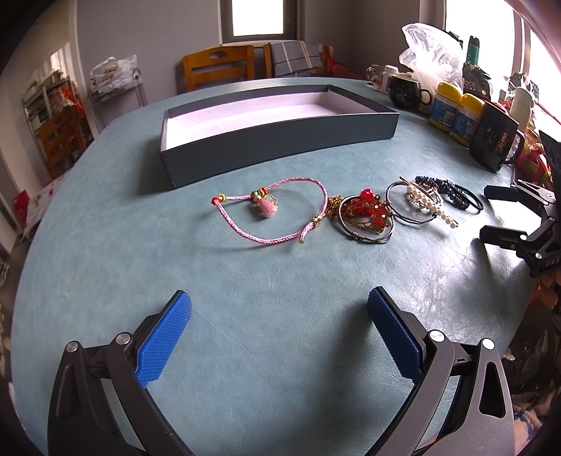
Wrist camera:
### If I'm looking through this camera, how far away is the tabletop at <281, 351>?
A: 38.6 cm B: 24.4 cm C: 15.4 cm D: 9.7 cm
D

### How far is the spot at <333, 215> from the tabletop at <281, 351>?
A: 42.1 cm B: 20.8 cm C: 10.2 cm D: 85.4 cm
C

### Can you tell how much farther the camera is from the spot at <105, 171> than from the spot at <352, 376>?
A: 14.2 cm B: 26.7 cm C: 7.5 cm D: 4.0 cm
A

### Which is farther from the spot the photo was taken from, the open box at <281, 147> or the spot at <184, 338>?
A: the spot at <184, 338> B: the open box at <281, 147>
B

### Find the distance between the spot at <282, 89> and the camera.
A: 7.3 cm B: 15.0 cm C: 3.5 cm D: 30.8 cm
D

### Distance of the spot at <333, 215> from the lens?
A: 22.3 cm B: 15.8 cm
B

